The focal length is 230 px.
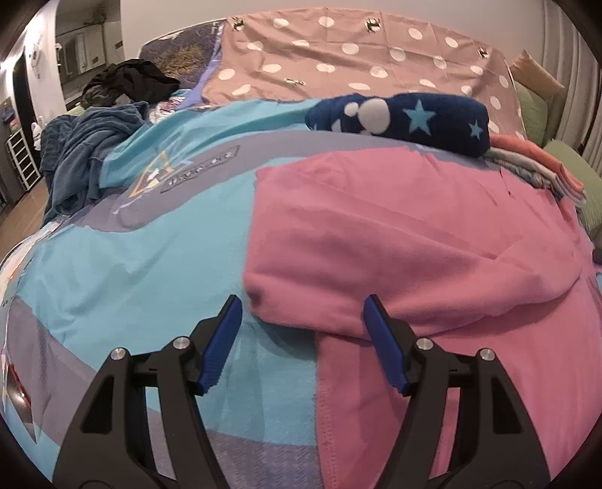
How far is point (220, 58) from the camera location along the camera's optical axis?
72.6 cm

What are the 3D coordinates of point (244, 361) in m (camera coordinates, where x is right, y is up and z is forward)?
(-0.030, -0.065, 0.108)

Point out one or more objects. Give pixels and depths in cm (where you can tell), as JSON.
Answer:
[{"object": "bedspread", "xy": [143, 256], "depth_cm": 25.1}, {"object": "polka-dot cover", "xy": [338, 63], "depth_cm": 68.9}, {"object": "navy star-patterned garment", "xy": [406, 116], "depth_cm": 30.8}, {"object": "blue towel", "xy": [82, 150]}, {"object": "pink garment", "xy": [406, 240], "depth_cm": 13.2}]

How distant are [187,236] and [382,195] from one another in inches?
7.81

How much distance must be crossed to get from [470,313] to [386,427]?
0.076 m

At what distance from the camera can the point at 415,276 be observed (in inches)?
4.80

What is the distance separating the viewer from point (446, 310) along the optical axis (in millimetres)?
104

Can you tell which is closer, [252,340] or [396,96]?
[252,340]

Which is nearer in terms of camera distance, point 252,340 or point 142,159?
point 252,340

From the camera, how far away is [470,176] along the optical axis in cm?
23.1

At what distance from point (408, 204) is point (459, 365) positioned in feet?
0.484

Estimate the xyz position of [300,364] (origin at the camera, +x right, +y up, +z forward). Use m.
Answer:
(0.000, -0.062, 0.103)

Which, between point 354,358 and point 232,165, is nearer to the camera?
point 354,358

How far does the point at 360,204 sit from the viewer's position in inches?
6.87

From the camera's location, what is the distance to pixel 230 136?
440mm

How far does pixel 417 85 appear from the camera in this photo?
64.2 centimetres

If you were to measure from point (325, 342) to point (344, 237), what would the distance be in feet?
0.204

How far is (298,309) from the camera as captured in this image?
115 mm
